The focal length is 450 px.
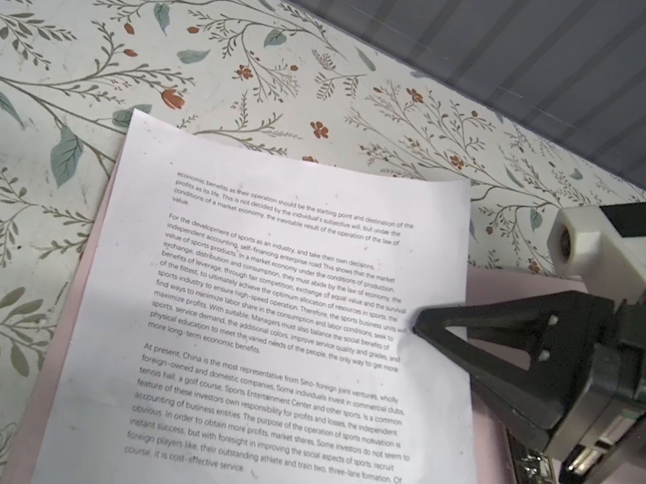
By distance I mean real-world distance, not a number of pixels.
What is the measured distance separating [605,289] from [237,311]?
208 millimetres

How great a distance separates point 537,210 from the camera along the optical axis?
47.3 cm

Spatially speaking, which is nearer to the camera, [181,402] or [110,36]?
[181,402]

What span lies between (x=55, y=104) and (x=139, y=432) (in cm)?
18.2

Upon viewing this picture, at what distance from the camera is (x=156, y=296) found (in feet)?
0.70

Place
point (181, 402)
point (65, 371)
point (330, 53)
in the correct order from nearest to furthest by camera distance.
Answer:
point (65, 371) < point (181, 402) < point (330, 53)

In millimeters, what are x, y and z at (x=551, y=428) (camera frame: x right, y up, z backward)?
(105, -84, -228)

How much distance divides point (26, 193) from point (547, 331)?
27.0cm

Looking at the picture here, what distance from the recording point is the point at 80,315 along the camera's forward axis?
0.623 ft

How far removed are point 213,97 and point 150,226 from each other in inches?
4.72

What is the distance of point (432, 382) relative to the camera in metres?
0.28

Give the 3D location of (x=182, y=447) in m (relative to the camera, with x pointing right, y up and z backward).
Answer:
(-0.063, -0.086, -0.185)

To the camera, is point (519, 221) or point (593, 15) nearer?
point (519, 221)

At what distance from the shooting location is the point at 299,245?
28.5cm

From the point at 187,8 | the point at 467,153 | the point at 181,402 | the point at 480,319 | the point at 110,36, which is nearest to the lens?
the point at 181,402

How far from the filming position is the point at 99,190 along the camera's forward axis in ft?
0.75

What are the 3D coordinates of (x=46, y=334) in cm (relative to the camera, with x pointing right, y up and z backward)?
(-12.3, -3.8, -17.8)

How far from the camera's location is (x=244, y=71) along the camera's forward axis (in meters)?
0.35

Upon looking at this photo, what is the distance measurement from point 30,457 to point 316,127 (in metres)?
0.28

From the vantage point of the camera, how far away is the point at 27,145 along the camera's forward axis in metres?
0.22

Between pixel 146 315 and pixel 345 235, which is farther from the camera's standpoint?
pixel 345 235

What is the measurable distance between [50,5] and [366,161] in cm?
24.6

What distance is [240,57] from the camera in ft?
1.17
